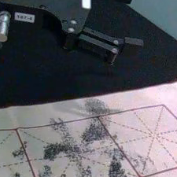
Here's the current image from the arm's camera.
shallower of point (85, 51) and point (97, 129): point (85, 51)
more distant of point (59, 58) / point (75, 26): point (59, 58)
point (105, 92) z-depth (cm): 42
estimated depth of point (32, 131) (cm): 33
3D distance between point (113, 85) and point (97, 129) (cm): 10
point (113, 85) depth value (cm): 43
